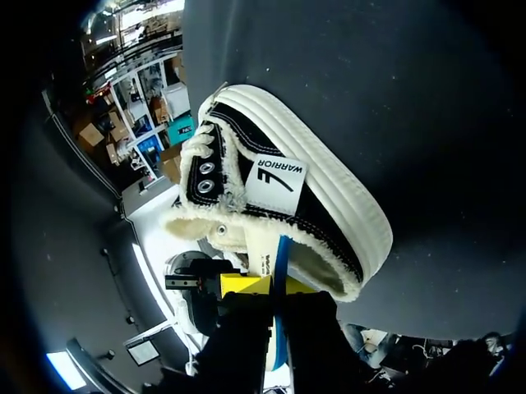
### Please say whether the white tag seen at (276, 178) is too wide for gripper fingers that open to 16 millimeters.
yep

### Going from the white tag seen at (276, 178) to the shoe seen at (339, 229), what are the camera-frame left/right, up/down and forward/back distances? (Unit: mm)
right: 38 millimeters, down: 31 millimeters, back: 6 millimeters

